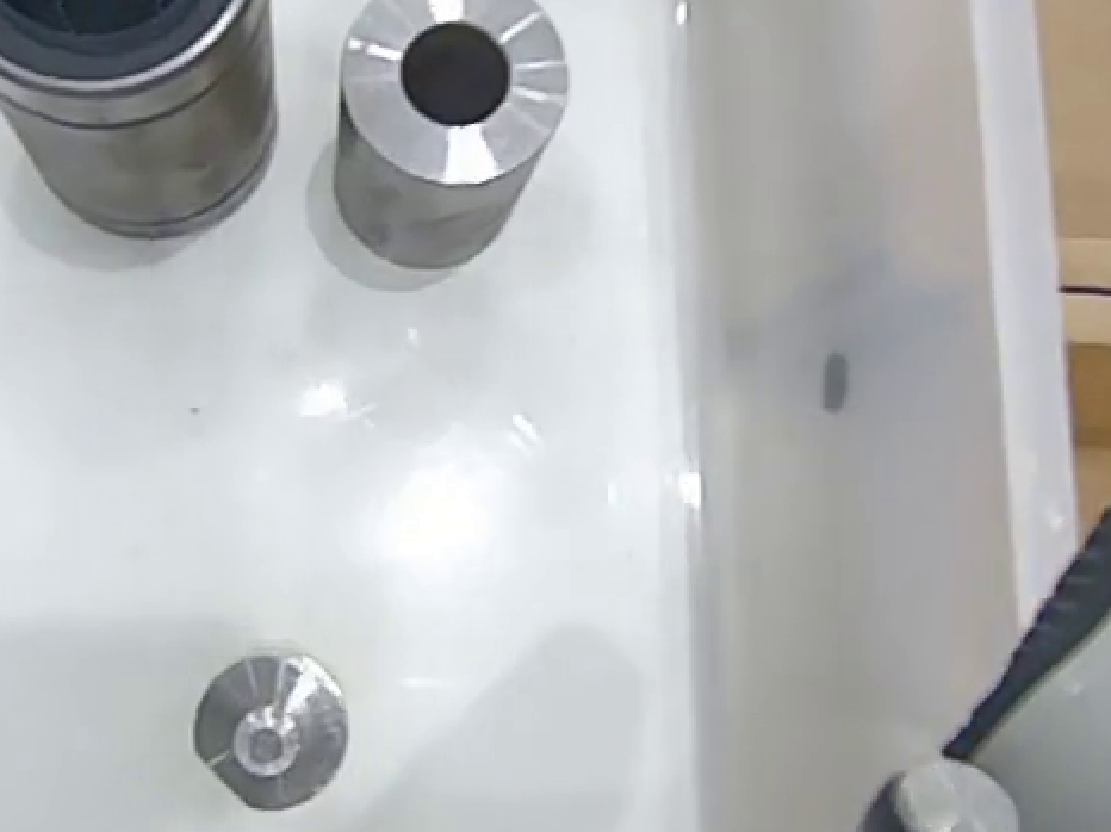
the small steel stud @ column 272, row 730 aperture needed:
2.4 centimetres.
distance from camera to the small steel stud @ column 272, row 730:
17.9 centimetres.
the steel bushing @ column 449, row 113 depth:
19.5 centimetres.
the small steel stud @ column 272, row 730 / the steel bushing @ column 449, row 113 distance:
10.7 centimetres.
